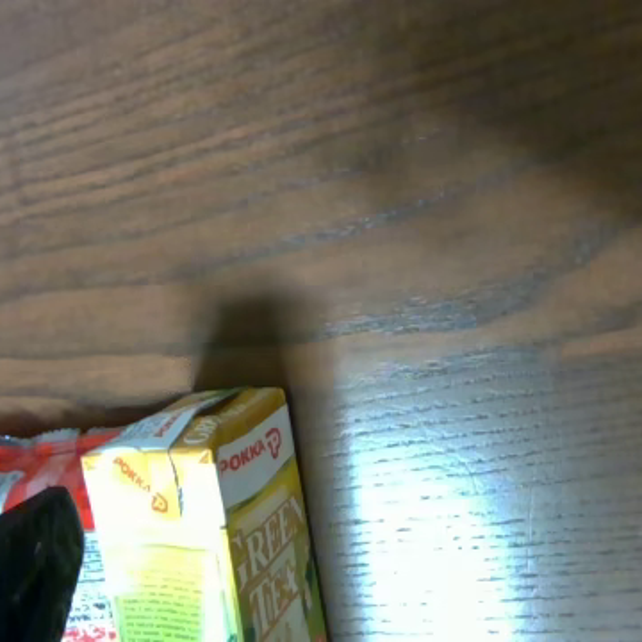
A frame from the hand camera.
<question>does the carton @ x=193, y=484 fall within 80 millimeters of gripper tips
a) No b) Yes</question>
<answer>b</answer>
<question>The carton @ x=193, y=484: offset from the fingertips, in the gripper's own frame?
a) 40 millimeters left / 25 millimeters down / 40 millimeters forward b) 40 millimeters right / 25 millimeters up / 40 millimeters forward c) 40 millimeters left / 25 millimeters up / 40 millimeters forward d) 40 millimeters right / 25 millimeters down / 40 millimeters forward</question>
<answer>a</answer>
